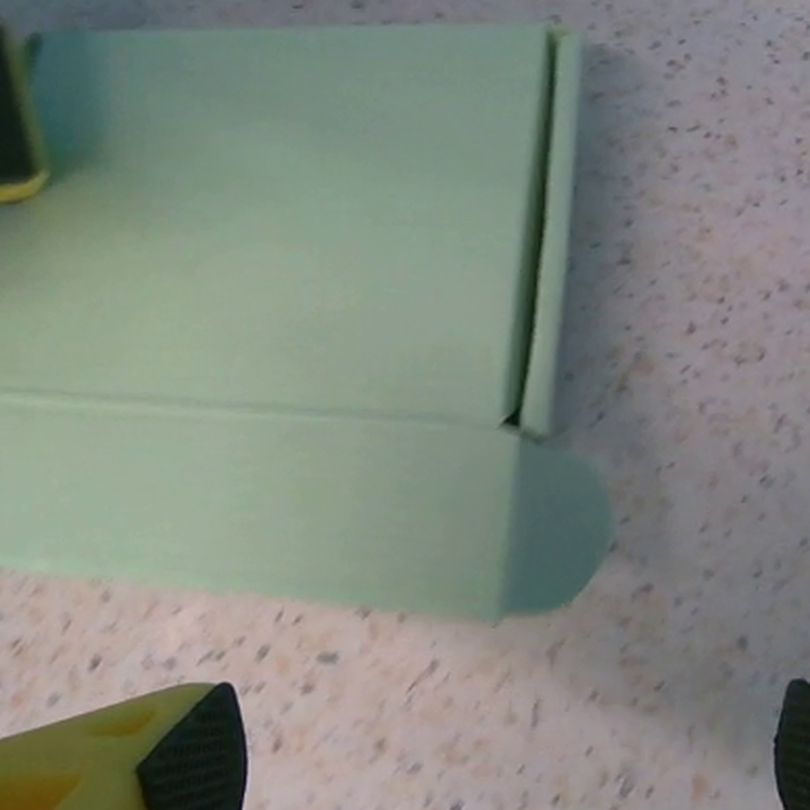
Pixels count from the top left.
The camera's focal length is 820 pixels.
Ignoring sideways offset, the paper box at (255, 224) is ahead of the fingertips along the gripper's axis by 5.1 inches.
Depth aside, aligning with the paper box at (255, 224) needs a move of 2.4 inches to the left and 1.1 inches up.
